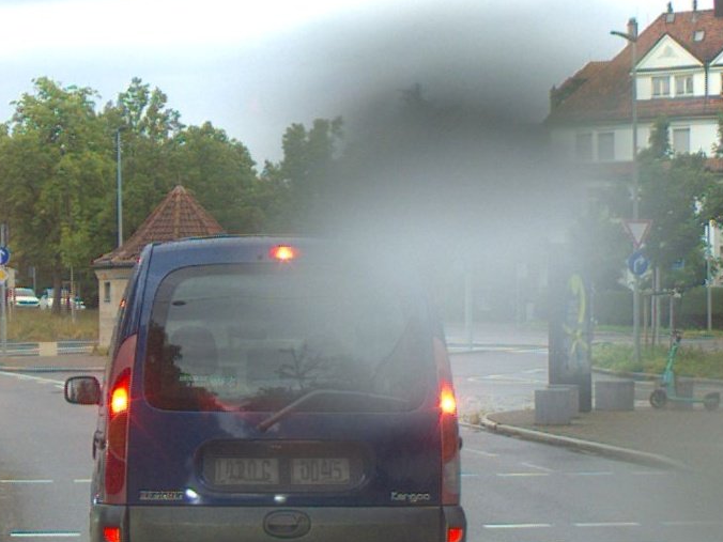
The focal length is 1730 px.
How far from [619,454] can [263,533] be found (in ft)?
41.6

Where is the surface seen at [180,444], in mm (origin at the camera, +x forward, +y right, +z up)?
(7021, -745, -676)

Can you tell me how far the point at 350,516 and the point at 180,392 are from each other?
2.78 ft

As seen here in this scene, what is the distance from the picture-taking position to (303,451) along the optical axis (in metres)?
7.10

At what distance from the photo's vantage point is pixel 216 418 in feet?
23.1

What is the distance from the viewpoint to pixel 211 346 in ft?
23.5

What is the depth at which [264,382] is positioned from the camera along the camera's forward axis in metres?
7.13

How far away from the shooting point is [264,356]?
23.3ft

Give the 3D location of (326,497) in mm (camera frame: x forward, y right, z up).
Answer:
(7076, -145, -887)

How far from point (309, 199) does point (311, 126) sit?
3.16 metres

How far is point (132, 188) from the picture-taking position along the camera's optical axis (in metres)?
78.0

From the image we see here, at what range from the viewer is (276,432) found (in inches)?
278

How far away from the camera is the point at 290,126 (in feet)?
259

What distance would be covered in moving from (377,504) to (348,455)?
0.23m

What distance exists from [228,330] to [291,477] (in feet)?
2.10

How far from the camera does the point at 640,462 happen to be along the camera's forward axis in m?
18.2

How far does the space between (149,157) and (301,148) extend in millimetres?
7170

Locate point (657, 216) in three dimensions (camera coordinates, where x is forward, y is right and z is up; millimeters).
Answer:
(43967, 7429, 1306)
